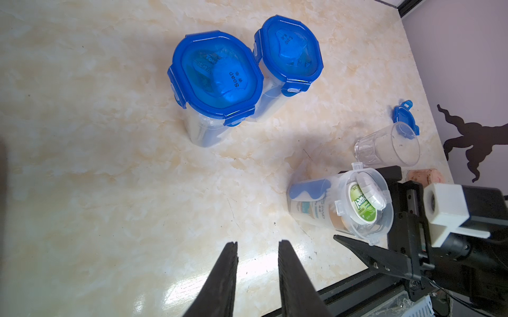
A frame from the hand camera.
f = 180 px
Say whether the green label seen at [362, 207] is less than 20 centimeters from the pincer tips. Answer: yep
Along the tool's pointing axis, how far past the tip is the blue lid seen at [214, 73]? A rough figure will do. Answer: The forward distance from the fingertips along the gripper's pointing direction to the blue lid seen at [214, 73] is 4 inches.
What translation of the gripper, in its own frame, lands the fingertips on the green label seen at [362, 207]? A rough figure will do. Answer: Using the gripper's own axes, the move from the fingertips to the green label seen at [362, 207] is 5 inches right, 2 inches down and 4 inches forward.
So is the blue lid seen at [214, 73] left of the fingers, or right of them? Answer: The blue lid seen at [214, 73] lies to the gripper's left.
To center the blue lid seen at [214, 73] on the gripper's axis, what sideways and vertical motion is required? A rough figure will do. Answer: To center the blue lid seen at [214, 73] on the tool axis, the gripper moves 2 inches left and 3 inches up.
